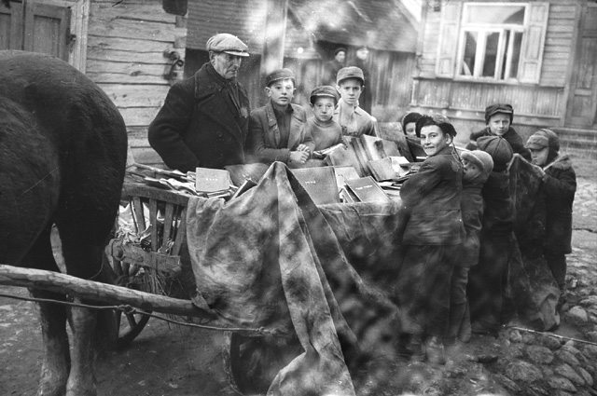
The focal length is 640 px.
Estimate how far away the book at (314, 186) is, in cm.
443.0
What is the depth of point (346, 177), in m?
4.89
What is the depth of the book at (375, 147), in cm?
558.2
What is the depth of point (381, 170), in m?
5.28
